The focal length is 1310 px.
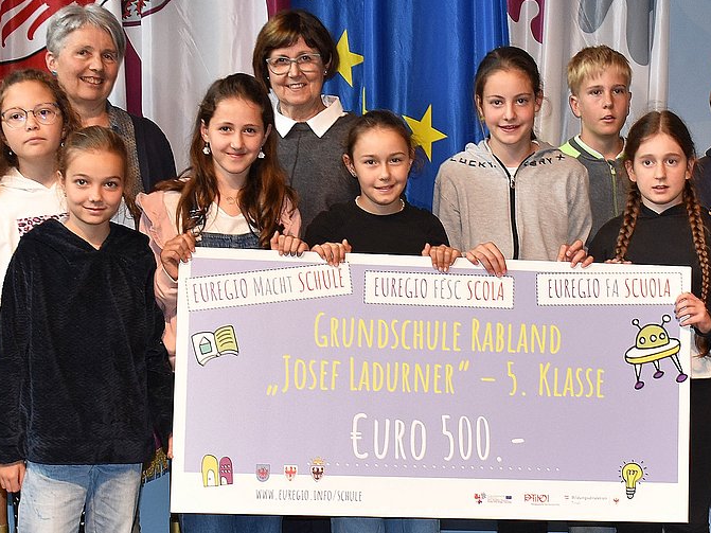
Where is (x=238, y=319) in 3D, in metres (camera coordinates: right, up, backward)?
(-0.28, -0.13, -3.29)

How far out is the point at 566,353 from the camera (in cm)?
330

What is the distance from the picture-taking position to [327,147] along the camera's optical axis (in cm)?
371

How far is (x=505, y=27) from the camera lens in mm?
4153

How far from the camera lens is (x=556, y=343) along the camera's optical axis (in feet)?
10.8

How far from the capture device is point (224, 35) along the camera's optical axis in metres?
4.17

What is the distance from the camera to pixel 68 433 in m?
3.19

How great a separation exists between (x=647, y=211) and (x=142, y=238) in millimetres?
1308

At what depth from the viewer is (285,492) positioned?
10.7 ft

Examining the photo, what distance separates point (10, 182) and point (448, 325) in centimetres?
120

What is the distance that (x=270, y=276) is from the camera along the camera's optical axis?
3283 millimetres

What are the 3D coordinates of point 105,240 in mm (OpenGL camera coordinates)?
(-604, 67, -3251)

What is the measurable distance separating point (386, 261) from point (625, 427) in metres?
0.74

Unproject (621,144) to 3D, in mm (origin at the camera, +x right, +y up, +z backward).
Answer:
(781, 358, -3786)

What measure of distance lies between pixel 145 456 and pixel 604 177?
4.87 feet

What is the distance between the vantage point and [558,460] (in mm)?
3285

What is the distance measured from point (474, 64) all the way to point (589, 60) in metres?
0.60

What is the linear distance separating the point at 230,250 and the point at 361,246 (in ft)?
1.13
